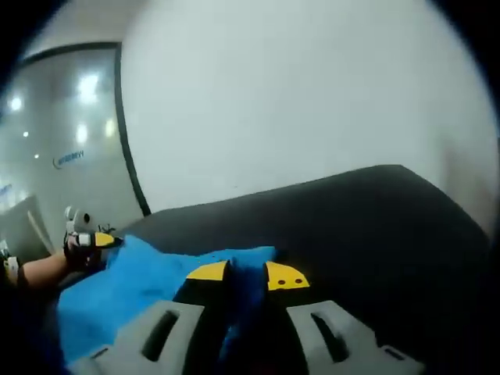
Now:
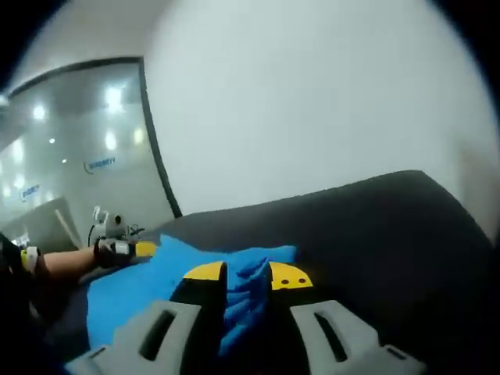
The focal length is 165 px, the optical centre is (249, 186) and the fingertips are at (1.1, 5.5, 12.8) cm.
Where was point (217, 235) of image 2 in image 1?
[187, 234]
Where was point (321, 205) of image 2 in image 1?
[298, 201]
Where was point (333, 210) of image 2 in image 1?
[313, 205]
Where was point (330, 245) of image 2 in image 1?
[316, 243]
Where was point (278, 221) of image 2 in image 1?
[252, 217]
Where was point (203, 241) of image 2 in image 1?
[172, 242]
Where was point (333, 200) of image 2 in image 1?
[311, 194]
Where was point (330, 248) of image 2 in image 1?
[318, 245]
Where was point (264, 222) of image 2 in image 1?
[237, 218]
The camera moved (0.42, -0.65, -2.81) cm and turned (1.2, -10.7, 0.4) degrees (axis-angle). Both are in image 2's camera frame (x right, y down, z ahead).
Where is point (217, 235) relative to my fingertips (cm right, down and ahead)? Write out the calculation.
Match in image 1: (187, 234)
Lens distortion: small
Without the rotation = (187, 234) rotated by (-1.2, 10.7, -0.4) degrees = (220, 236)
Parallax in x = 220 - 217 = 3 px, too small to triangulate
Depth ~ 37.0 cm
Right of the camera ~ -7.5 cm
Down from the camera ~ 11.4 cm
From the fingertips = (right, down, depth) - fingertips = (-7.5, 11.4, 37.0) - (1.1, 5.5, 12.8) = (-8.6, 5.9, 24.2) cm
Would closing now pinch that exact spot? no
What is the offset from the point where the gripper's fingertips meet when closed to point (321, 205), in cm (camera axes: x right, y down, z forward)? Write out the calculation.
Match in image 1: (298, 201)
Lens distortion: too large to triangulate
Depth ~ 30.8 cm
Right of the camera ~ 14.4 cm
Down from the camera ~ 3.8 cm
From the fingertips = (right, down, depth) - fingertips = (14.4, 3.8, 30.8) - (1.1, 5.5, 12.8) = (13.3, -1.7, 18.0) cm
Would closing now pinch that exact spot? no
